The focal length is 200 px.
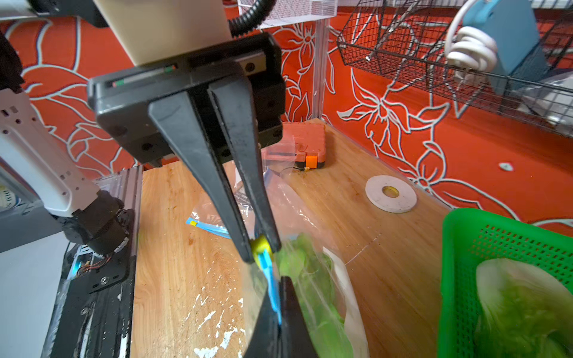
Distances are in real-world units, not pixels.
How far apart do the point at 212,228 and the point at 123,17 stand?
405 mm

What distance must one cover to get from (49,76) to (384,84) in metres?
0.89

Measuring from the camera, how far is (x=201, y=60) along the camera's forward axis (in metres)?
0.11

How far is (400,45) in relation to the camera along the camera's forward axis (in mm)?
504

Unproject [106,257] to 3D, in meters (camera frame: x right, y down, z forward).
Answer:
(-0.380, 0.169, 0.438)

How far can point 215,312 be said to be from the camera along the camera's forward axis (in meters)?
0.36

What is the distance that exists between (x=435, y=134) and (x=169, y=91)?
60.5cm

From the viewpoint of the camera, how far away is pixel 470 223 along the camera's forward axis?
14.75 inches

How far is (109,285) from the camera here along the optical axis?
0.40 meters

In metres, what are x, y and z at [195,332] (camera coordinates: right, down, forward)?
(-0.145, 0.252, 0.341)

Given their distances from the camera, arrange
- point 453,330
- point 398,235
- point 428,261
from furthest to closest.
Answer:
point 398,235 → point 428,261 → point 453,330

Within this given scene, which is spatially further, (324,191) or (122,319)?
(324,191)

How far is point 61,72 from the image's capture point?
0.50 meters

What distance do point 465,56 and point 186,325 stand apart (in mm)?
559

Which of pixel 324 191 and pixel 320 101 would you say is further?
pixel 320 101

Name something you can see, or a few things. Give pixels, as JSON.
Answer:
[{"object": "blue zip strip", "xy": [266, 270]}]

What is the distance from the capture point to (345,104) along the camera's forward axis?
0.76m

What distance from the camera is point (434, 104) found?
0.49m
